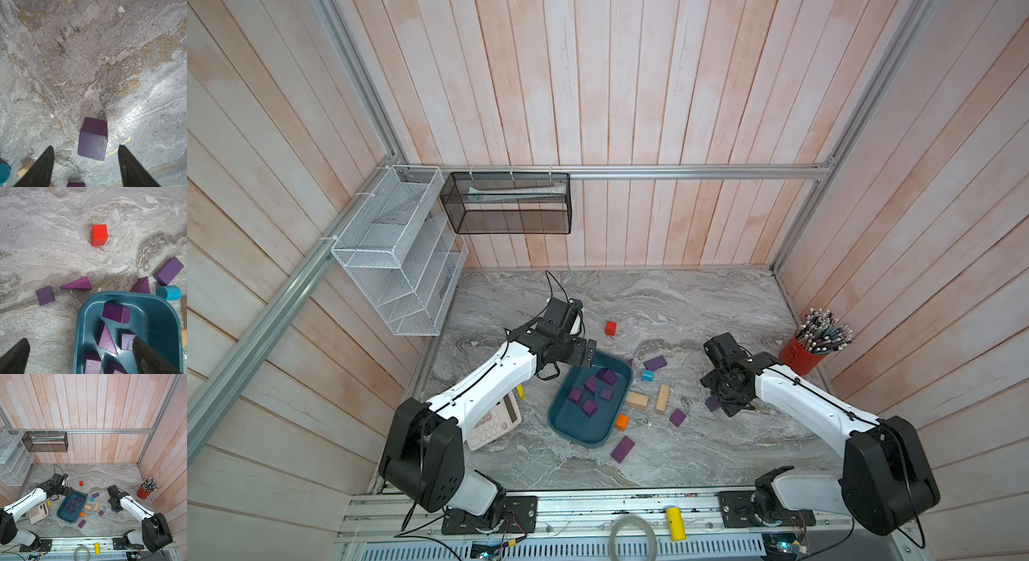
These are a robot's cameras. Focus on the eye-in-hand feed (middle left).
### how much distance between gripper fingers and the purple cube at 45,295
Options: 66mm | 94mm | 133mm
133mm

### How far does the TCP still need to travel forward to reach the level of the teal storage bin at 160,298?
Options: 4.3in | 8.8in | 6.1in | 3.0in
3.0in

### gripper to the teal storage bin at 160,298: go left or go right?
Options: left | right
right

